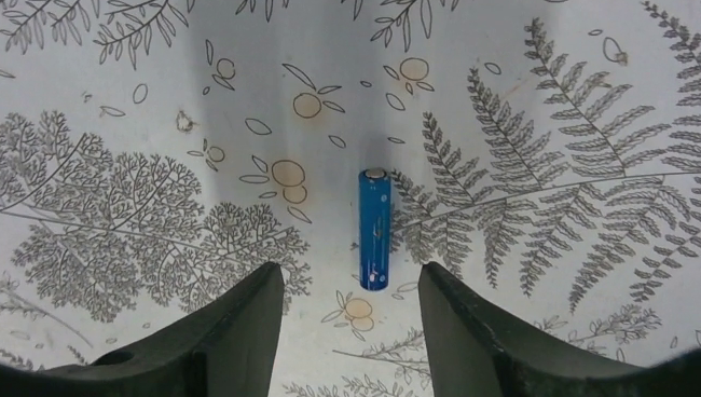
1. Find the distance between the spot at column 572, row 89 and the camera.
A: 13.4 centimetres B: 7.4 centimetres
A
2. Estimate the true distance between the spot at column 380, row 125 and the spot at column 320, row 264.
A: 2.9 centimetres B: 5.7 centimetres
B
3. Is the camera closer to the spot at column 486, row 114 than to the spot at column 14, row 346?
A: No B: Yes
B
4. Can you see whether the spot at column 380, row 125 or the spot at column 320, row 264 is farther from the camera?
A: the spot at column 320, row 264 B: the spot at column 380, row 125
A
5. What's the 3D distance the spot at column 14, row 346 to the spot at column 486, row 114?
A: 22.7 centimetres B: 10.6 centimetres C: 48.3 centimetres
A
